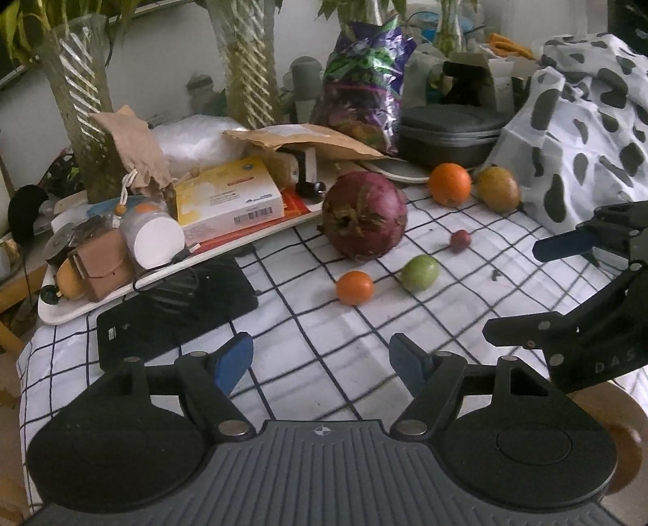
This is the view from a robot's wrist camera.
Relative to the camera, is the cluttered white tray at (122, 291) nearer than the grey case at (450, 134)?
Yes
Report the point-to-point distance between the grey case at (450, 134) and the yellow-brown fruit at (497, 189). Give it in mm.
91 millimeters
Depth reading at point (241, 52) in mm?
307 millimeters
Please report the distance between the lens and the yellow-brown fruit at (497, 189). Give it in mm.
302 millimeters
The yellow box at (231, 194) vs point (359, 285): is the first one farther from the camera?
Yes
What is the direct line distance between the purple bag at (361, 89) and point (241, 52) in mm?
165 millimeters
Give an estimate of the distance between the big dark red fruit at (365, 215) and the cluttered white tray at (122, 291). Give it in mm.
225 millimeters
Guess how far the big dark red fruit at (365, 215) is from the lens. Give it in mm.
225 millimeters
